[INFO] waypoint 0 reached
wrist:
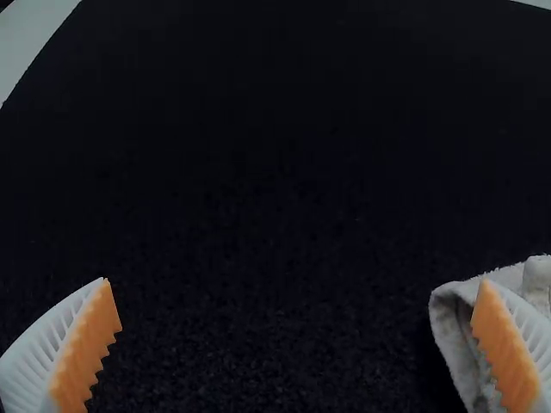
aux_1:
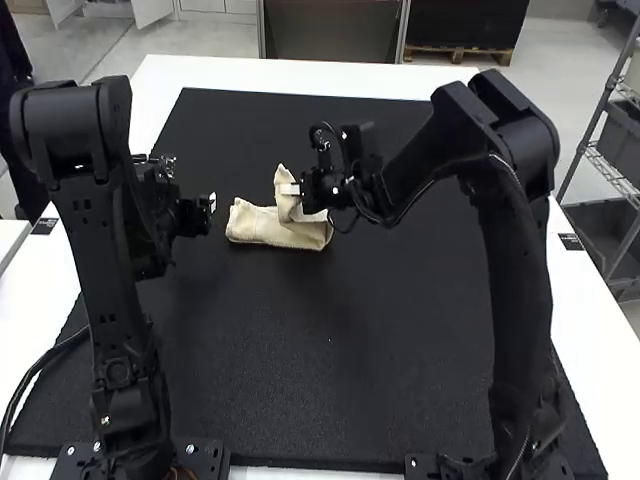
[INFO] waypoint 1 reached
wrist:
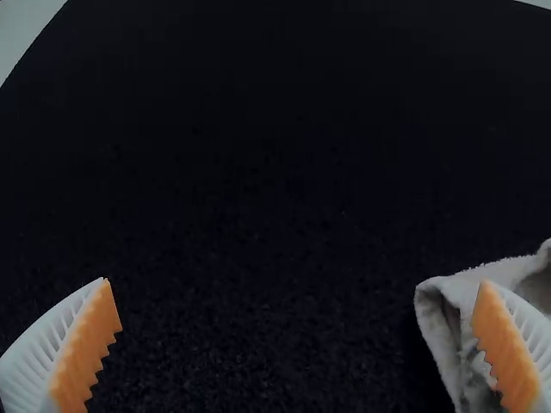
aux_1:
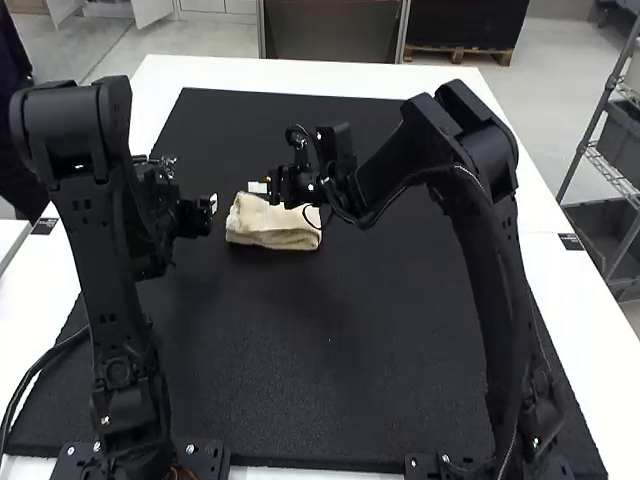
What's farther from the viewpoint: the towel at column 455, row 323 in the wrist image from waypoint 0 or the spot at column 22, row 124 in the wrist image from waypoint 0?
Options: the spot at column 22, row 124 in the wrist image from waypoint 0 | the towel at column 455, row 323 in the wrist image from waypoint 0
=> the spot at column 22, row 124 in the wrist image from waypoint 0
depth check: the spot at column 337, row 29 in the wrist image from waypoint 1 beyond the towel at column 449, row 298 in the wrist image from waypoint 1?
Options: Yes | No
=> Yes
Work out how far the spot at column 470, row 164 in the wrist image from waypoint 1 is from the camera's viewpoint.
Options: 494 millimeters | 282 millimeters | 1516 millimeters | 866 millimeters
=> 282 millimeters
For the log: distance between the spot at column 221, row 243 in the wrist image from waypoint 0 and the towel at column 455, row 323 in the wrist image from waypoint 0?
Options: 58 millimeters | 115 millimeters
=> 115 millimeters
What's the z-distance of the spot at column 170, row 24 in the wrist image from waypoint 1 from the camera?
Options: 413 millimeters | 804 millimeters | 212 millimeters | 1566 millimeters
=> 413 millimeters
